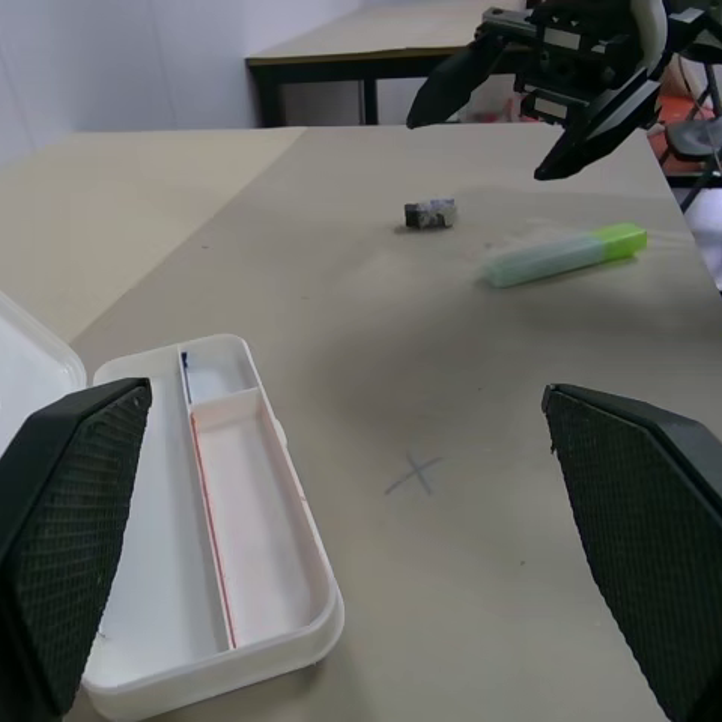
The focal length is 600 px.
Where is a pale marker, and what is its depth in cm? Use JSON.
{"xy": [561, 253], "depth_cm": 38.4}
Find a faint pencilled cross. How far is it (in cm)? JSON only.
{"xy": [414, 477], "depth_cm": 25.0}
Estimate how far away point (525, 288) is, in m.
0.383
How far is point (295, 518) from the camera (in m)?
0.236
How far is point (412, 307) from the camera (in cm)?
37.9
